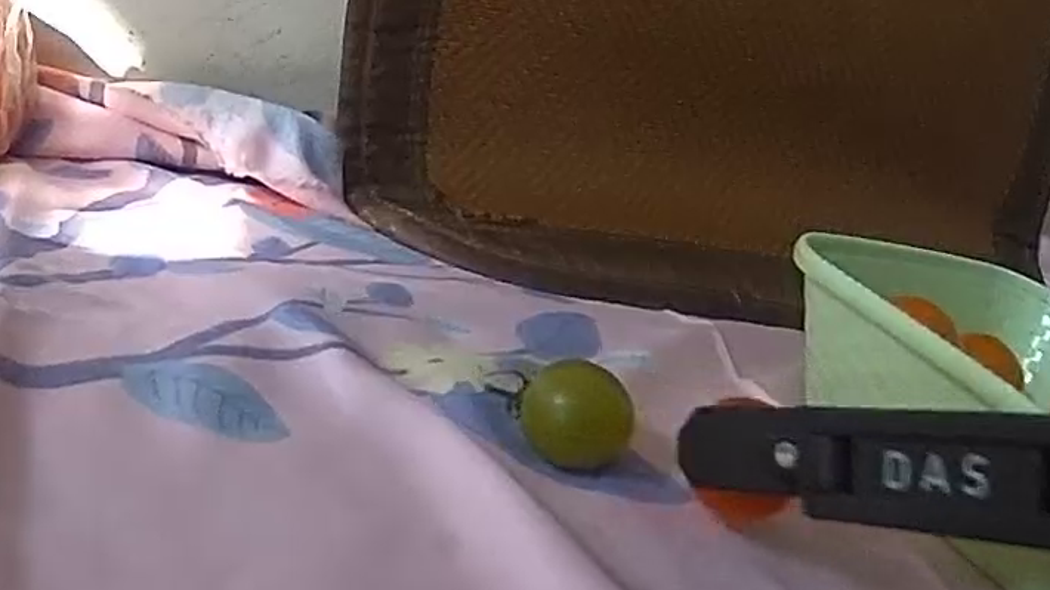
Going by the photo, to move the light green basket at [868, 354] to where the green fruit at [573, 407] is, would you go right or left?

left

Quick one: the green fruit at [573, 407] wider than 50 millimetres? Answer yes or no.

no

